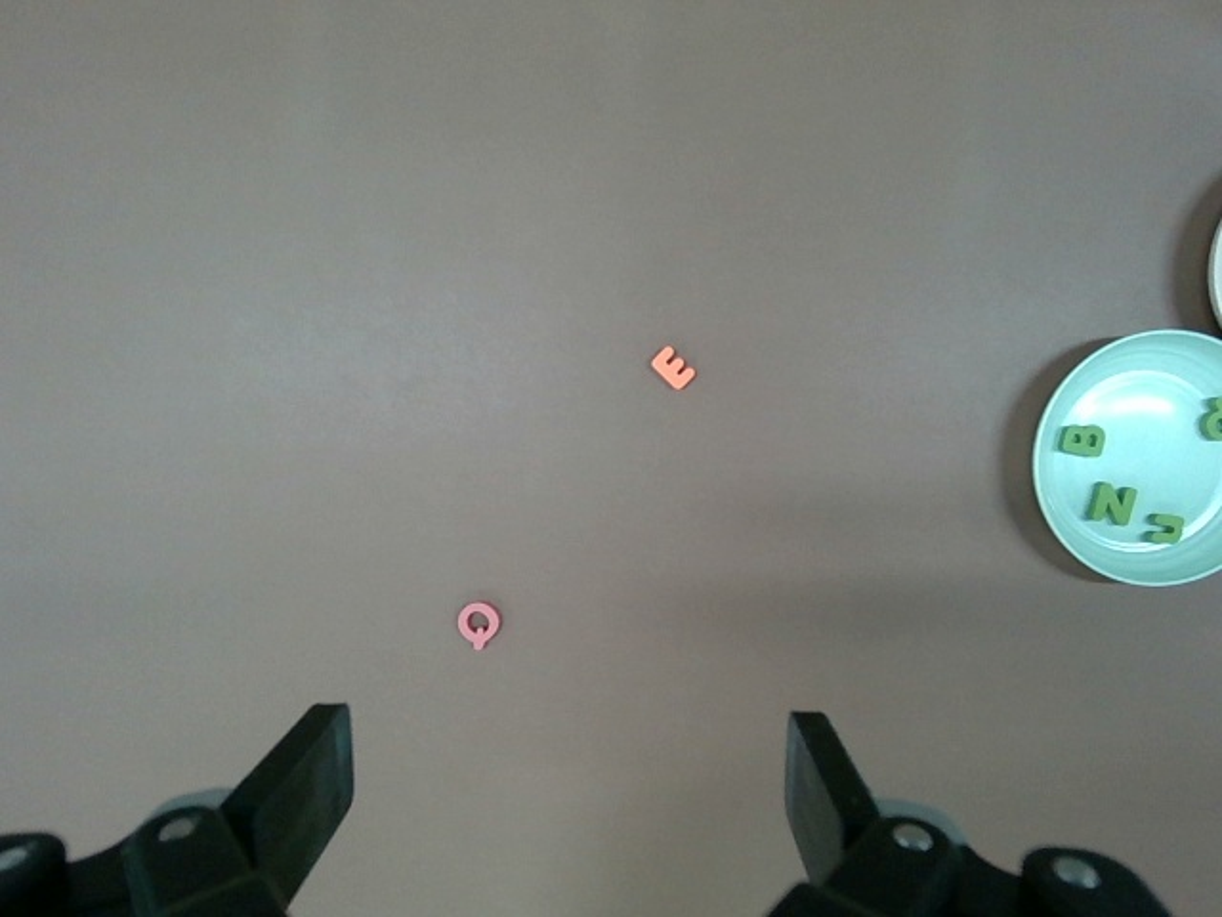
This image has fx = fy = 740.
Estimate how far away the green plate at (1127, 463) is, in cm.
57.8
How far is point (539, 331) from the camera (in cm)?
58.9
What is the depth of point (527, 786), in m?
0.613
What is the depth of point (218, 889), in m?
0.087
